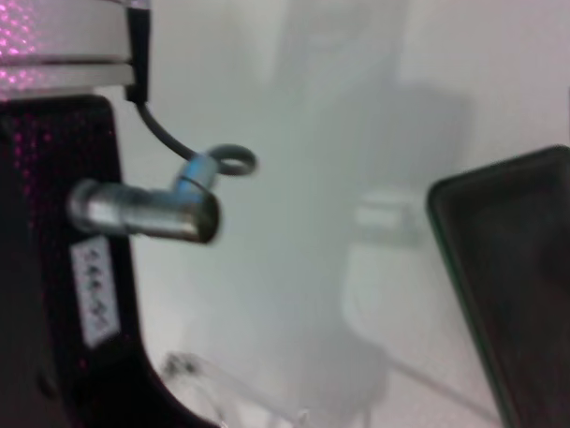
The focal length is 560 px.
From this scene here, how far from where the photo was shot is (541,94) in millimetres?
272

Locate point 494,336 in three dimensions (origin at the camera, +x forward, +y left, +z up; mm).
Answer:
(234, -86, -51)

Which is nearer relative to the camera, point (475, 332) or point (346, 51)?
point (475, 332)

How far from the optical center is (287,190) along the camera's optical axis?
0.28 metres

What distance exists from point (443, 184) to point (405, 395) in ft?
0.31

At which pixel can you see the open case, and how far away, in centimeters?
(514, 284), 23.8 centimeters

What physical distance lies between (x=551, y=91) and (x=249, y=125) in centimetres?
14.6

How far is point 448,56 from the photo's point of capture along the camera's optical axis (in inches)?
11.18

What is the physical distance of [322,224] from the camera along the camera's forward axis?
271 mm

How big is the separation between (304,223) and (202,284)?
0.06 m

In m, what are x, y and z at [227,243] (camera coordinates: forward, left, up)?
(0.276, 0.028, -0.014)

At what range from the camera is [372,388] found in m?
0.25

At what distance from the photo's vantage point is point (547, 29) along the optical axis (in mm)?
280

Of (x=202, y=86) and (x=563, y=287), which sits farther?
(x=202, y=86)

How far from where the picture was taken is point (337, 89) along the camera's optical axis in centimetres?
28.8

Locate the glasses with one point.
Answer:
(244, 396)

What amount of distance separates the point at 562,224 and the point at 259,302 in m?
0.14

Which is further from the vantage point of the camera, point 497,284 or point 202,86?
point 202,86

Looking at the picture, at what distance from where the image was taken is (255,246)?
27.3cm
